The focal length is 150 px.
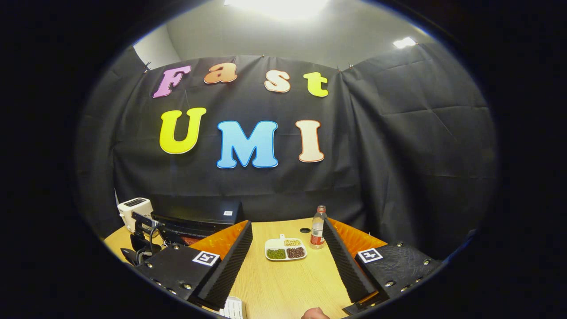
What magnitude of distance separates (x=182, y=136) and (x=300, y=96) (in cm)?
80.0

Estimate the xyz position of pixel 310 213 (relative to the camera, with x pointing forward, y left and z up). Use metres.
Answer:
(0.796, -0.153, -0.348)

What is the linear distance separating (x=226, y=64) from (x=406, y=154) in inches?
53.54

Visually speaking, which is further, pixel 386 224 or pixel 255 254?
pixel 386 224

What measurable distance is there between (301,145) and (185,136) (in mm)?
697

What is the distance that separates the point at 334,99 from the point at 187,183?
1178 mm

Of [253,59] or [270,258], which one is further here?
[253,59]

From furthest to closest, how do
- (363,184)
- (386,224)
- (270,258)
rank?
(363,184), (386,224), (270,258)

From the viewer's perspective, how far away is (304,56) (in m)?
0.96

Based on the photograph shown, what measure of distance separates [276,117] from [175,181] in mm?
755

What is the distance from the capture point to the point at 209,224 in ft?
1.14

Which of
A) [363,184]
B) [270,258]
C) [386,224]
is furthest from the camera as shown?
[363,184]

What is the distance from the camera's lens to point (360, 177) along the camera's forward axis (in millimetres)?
876

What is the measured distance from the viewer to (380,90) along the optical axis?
2.315 ft

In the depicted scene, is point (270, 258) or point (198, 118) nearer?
point (270, 258)

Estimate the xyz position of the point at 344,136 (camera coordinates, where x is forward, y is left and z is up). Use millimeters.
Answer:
(912, -409, 208)

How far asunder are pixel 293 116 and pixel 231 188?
597 millimetres

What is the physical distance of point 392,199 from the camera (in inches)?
25.94

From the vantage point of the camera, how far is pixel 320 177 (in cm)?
83.5

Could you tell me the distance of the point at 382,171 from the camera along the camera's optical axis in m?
0.74

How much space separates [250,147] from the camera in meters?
0.75

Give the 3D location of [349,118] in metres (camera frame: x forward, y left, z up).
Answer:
(0.927, -0.474, 0.364)

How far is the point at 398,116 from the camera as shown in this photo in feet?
2.00
